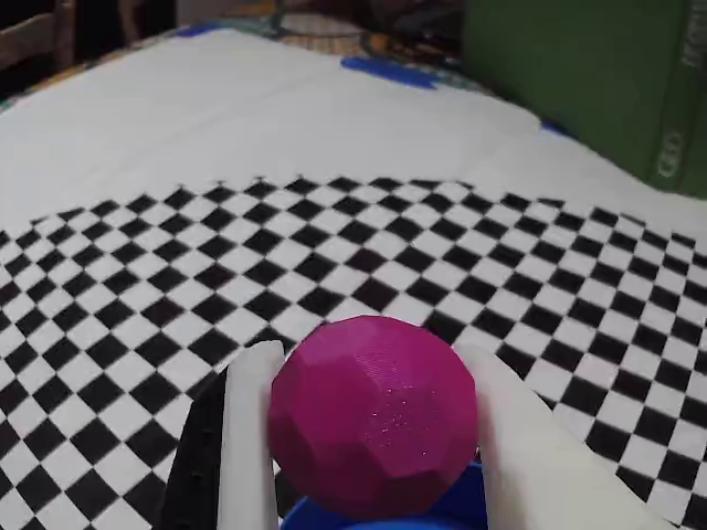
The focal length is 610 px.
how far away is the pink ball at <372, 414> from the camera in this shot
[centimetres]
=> around 8.7 centimetres
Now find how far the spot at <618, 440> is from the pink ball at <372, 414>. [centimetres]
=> around 20.8 centimetres
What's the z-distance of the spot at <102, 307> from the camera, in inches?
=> around 11.5 inches
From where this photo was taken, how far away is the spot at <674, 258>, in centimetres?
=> around 37.8 centimetres
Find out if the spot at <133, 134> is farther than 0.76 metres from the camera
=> no
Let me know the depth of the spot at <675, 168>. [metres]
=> around 0.436 metres
